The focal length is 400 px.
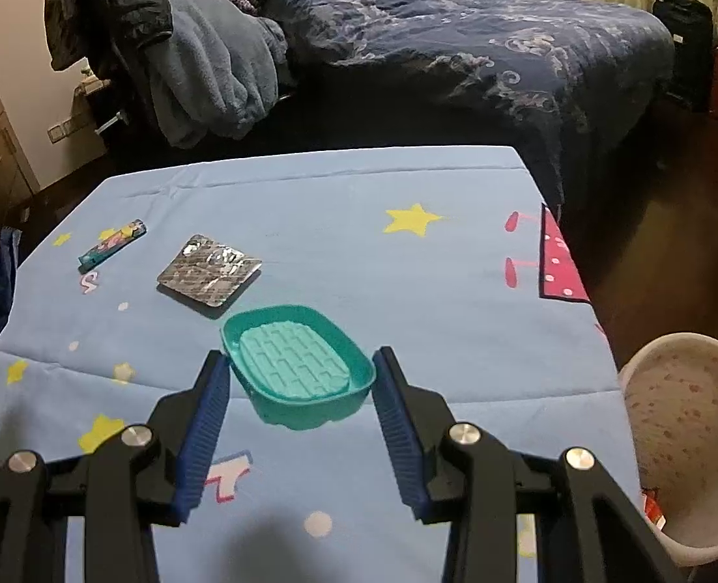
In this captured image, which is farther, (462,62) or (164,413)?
(462,62)

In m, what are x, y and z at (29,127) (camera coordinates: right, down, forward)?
(-1.708, -0.844, 1.438)

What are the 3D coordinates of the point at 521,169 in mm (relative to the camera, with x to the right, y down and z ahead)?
(173, -122, 382)

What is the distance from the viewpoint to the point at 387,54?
2.190ft

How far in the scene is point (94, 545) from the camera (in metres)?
0.043

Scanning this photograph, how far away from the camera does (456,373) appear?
224 millimetres

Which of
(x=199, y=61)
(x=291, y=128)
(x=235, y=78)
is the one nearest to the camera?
(x=199, y=61)

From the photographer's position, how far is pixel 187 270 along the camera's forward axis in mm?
305

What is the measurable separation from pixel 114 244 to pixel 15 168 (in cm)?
151.6

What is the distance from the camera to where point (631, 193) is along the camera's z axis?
45.76 inches

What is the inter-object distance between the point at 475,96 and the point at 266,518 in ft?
2.058

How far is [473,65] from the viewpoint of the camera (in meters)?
0.562

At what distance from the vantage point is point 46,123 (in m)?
1.497

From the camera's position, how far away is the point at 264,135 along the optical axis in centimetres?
88.5

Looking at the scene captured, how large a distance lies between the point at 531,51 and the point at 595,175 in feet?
1.668

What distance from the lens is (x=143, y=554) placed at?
0.045 metres

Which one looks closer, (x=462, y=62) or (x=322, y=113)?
(x=462, y=62)

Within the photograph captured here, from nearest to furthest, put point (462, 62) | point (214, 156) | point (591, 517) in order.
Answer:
point (591, 517), point (462, 62), point (214, 156)

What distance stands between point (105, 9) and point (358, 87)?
564 mm

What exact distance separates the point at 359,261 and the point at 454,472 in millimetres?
237

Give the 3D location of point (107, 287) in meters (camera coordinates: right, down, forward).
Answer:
(-0.224, 0.000, 0.310)

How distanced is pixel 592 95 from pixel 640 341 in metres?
0.545

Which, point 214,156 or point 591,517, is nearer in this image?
point 591,517
